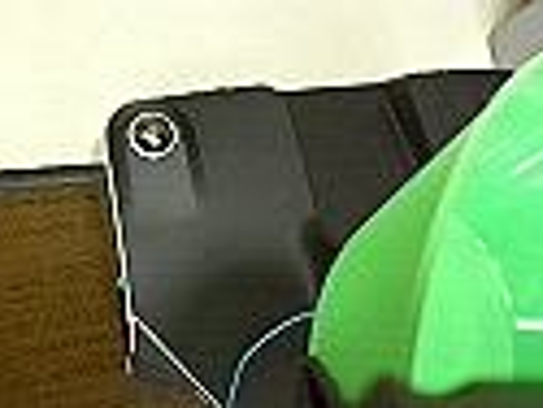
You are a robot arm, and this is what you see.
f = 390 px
### Would you say the green bowl @ 501,240 or pixel 262,319 is farther from the camera?
Pixel 262,319, by depth.

### What's the camera depth reading for pixel 458,249?
Approximately 18.9 cm.

### Determine the distance from the green bowl @ 501,240 to pixel 354,336.
My estimate is 10.5 cm.

### Pick the farther one: pixel 423,19 or pixel 45,145.
My answer is pixel 423,19.

